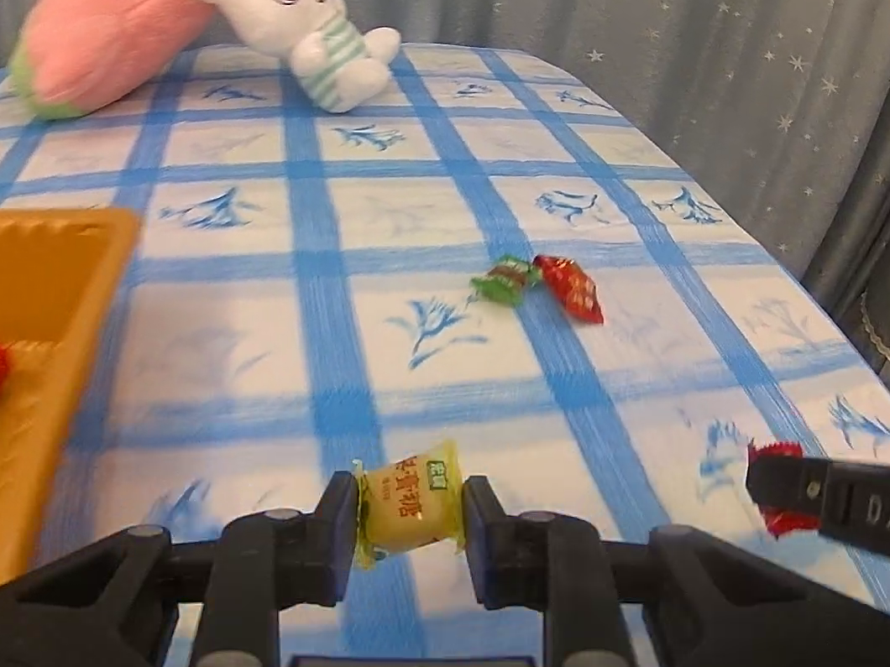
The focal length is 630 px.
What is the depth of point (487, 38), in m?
0.778
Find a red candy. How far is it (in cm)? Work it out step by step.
Position in the image: (567, 280)
Endpoints: (551, 256), (598, 323)
Apparent span = sqrt((598 - 551)**2 + (323 - 256)**2) = 82 px
Physical span ~ 4.7 cm
Depth = focal length * physical span / apparent span = 630 * 4.7 / 82 = 36.1 cm
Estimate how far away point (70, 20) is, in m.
0.401
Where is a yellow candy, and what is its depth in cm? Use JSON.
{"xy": [409, 500], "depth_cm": 14.3}
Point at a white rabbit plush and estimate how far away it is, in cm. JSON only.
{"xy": [283, 7], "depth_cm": 42.7}
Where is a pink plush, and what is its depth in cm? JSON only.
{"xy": [105, 27], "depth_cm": 41.0}
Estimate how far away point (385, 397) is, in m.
0.287
